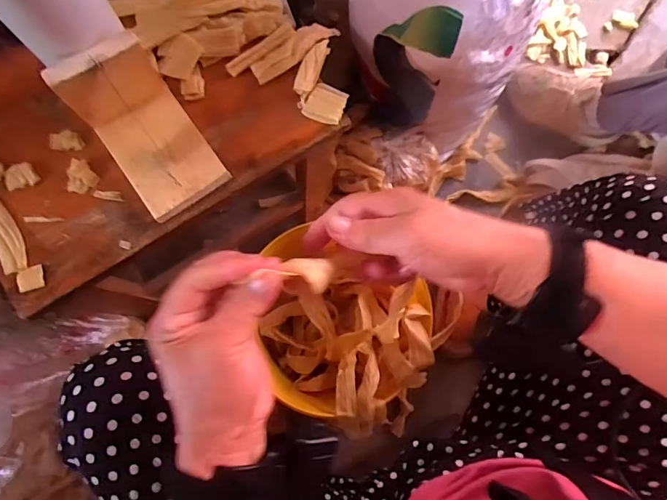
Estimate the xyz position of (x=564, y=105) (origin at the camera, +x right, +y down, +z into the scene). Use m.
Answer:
(0.432, -0.272, 0.831)

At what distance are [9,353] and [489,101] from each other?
0.822 meters

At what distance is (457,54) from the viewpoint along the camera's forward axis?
1.904 feet

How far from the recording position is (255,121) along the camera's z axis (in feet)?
1.419

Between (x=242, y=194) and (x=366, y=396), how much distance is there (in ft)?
1.616

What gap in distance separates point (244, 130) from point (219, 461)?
0.295 m

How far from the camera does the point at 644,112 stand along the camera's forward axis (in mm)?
708

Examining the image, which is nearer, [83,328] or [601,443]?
[601,443]

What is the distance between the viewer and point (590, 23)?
3.227 ft

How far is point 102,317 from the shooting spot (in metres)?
0.540

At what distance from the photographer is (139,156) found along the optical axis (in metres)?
0.404

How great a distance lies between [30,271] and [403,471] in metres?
0.389

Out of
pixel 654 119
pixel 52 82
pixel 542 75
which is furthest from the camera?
pixel 542 75

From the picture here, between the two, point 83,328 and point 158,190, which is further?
point 83,328

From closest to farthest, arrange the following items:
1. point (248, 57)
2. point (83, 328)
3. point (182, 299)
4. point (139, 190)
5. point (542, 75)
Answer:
point (182, 299), point (139, 190), point (248, 57), point (83, 328), point (542, 75)

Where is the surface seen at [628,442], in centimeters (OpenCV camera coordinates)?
(24.6, 16.1, 37.0)

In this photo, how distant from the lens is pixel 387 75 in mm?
687

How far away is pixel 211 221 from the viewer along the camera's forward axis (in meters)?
0.831

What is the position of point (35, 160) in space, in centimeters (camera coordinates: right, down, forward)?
(-28.0, -8.4, 41.9)

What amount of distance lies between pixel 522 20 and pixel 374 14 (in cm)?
23.4

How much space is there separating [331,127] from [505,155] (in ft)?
1.934

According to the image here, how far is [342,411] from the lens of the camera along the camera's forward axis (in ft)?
1.770
